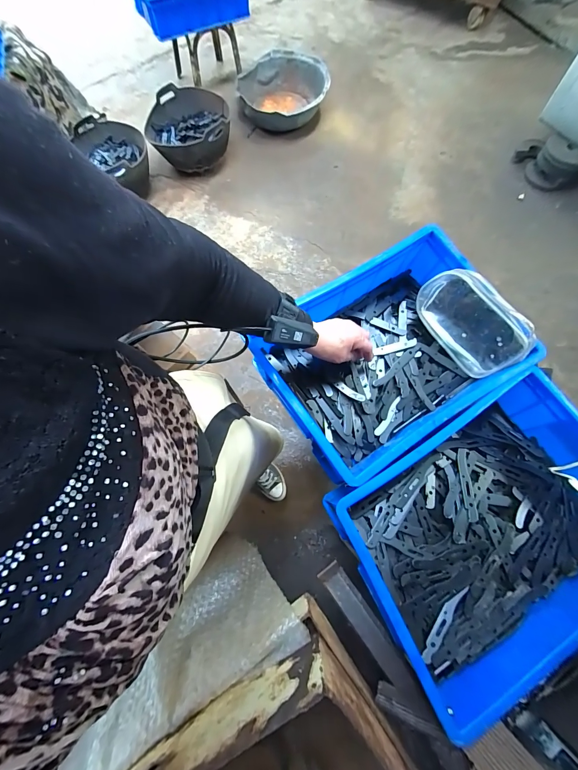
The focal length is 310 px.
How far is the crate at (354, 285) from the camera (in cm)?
54.1
